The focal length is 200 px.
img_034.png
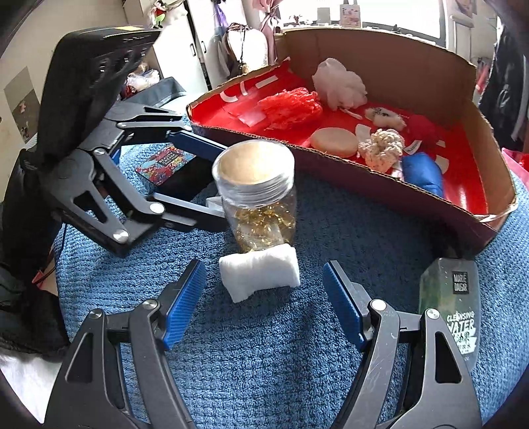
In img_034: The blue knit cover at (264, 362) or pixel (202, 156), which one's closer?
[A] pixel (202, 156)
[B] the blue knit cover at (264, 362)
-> [B] the blue knit cover at (264, 362)
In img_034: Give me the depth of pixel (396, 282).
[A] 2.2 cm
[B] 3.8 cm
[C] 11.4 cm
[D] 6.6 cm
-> [C] 11.4 cm
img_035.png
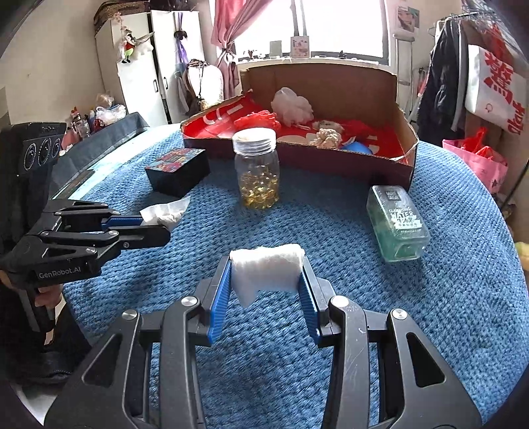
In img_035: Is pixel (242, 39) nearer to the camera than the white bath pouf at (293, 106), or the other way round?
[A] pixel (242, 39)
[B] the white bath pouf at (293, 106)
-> [B] the white bath pouf at (293, 106)
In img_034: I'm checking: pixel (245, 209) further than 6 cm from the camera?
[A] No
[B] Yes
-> [B] Yes
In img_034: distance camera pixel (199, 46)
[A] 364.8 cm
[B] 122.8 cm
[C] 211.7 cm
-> [B] 122.8 cm
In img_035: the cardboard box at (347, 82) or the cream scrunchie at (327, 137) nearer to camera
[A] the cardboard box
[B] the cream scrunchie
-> [B] the cream scrunchie
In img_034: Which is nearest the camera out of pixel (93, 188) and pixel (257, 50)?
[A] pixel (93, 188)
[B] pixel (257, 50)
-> [A] pixel (93, 188)
